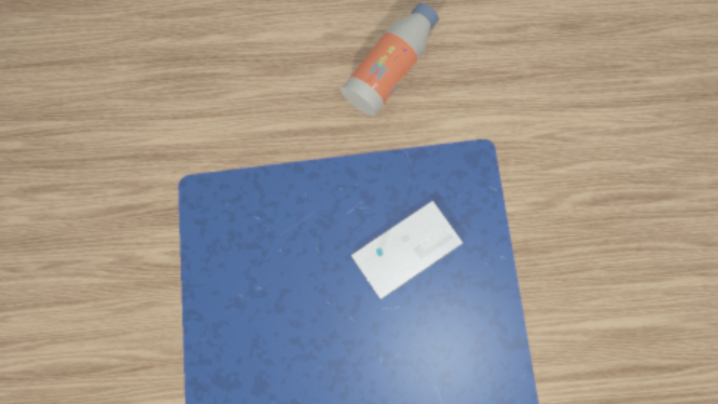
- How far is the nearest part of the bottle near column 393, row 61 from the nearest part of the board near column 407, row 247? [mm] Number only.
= 114
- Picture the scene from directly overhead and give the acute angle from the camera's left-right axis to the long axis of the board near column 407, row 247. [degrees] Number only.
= 33
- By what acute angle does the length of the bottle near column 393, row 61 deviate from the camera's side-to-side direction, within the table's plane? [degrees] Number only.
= 54
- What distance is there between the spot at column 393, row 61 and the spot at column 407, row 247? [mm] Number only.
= 202
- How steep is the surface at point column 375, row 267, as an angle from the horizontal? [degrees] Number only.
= 0
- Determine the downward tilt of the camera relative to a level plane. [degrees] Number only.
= 74
